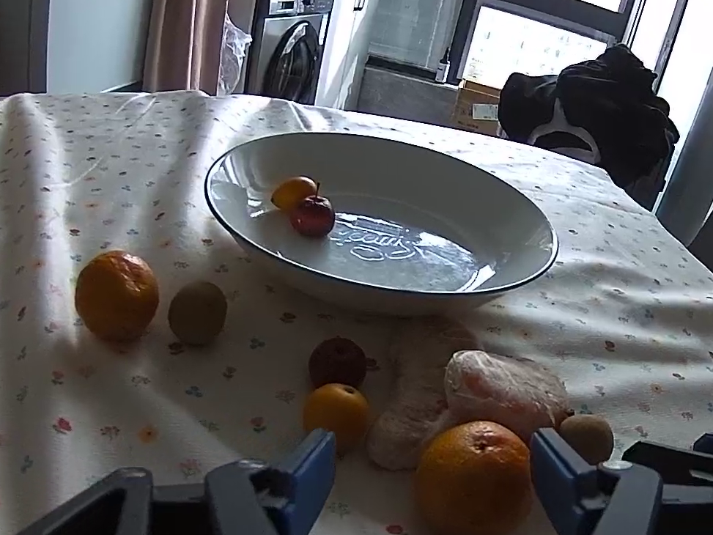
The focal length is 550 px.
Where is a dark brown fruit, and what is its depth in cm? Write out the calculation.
Position in the image: (338, 362)
Opposite edges: (308, 362), (366, 362)
Size in the image = 366 − 308 = 58 px
Real size ≈ 2.3 cm
Distance = focal length × real size ÷ size in the image = 550 × 2.3 ÷ 58 = 21.8 cm
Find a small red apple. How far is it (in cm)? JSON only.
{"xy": [313, 216], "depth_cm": 30.7}
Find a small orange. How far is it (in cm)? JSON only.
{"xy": [118, 295], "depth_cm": 19.7}
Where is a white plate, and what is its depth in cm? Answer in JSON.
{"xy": [427, 236], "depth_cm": 34.7}
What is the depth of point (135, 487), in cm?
8.1
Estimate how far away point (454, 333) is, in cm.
24.8
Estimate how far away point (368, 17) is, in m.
2.455
